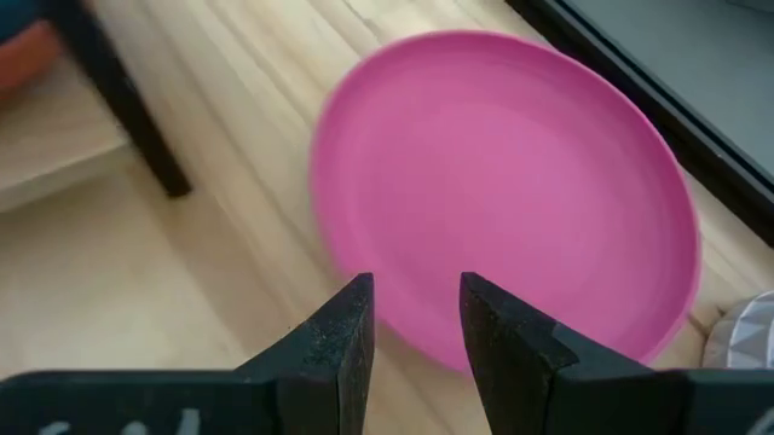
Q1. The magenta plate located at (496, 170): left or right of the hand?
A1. Right

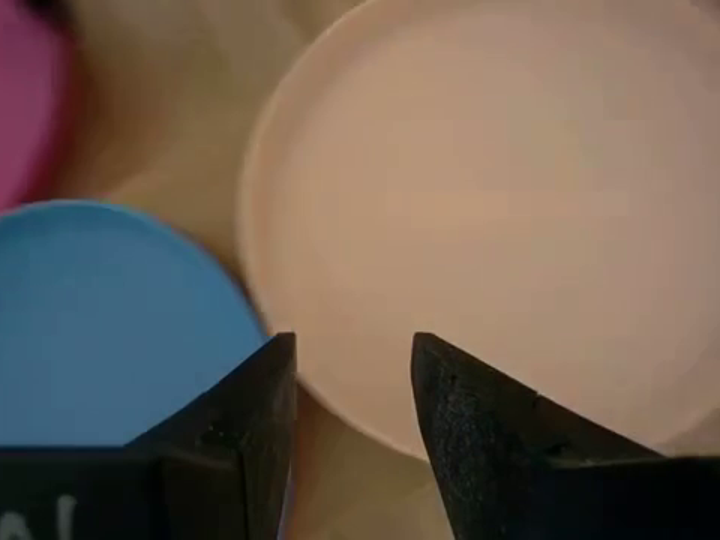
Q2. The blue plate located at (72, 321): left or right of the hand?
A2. Left

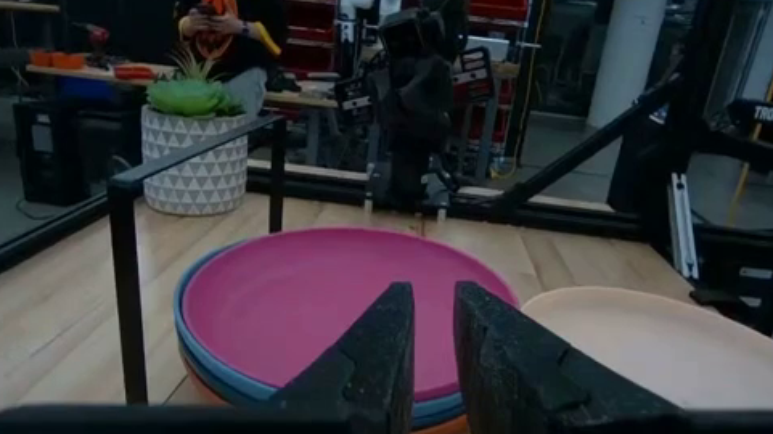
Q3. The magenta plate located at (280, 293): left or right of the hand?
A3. Left

